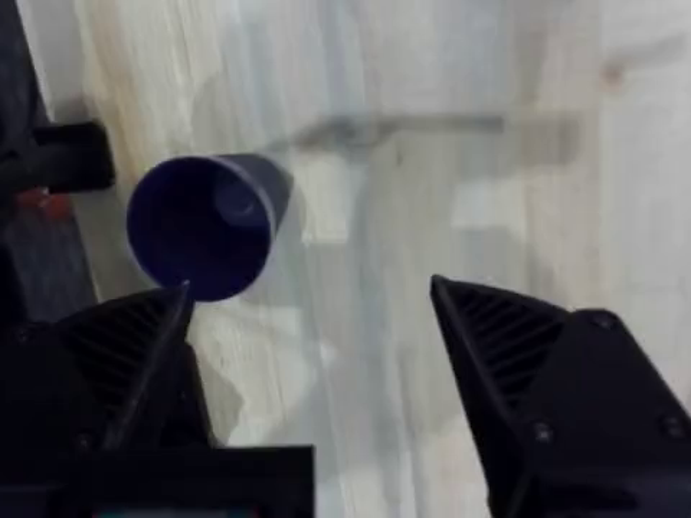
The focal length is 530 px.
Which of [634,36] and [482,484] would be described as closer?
[634,36]

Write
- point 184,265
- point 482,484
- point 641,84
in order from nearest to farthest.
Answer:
1. point 184,265
2. point 641,84
3. point 482,484

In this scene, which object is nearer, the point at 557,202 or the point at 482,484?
the point at 557,202

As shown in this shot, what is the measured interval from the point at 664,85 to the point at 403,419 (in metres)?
0.273

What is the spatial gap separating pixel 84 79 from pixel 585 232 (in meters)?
0.344

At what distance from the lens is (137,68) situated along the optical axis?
13.30 inches

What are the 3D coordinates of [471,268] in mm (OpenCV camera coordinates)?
(83, 6, 358)

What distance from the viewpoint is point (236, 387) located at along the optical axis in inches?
15.97

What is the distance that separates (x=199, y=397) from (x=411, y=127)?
10.10 inches

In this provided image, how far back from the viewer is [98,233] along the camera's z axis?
0.378m

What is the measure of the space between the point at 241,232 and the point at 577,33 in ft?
0.776

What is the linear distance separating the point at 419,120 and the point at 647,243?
0.531 ft

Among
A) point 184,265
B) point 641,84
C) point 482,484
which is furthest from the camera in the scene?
point 482,484

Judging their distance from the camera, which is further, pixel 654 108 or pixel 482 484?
pixel 482 484

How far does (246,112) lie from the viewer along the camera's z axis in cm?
34.1

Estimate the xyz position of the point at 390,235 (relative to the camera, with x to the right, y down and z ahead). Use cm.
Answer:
(3.0, -1.6, 35.6)

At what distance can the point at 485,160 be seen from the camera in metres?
0.338

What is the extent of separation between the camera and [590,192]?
338 mm

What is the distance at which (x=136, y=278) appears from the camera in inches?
15.14

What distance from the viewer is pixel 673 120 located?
1.058 feet

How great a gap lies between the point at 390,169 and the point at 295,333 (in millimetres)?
137

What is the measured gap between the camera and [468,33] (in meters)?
0.318

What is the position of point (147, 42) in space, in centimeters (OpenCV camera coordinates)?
(-12.9, -14.2, 33.3)
